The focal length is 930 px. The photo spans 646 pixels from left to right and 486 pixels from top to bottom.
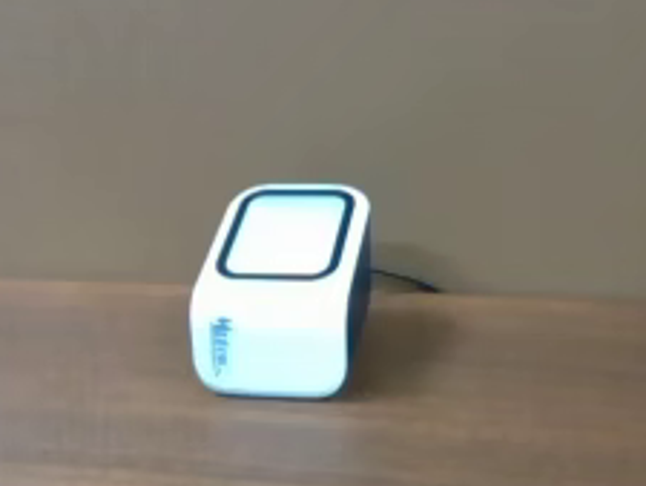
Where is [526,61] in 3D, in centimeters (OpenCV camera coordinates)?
(12.7, -11.1, 57.5)

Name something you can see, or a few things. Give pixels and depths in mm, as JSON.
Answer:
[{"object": "scanner", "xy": [279, 291], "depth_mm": 515}]

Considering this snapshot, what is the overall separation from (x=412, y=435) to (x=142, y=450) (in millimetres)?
140

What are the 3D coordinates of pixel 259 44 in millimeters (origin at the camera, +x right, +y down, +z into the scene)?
(-39, -127, 618)

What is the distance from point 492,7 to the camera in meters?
0.569

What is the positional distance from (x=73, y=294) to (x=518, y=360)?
336 millimetres

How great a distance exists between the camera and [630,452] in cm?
44.4

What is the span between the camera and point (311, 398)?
522mm

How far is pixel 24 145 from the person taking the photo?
69.4 centimetres

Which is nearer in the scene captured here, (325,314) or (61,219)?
(325,314)

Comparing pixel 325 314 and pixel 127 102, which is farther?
pixel 127 102

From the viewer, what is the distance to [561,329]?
57.7cm

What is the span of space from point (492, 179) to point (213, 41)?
0.203 meters

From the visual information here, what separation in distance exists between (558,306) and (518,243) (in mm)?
50

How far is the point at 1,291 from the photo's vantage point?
714 millimetres

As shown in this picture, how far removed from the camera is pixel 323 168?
63.7cm

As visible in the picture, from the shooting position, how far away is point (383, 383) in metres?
0.529

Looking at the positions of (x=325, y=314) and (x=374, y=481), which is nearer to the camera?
(x=374, y=481)
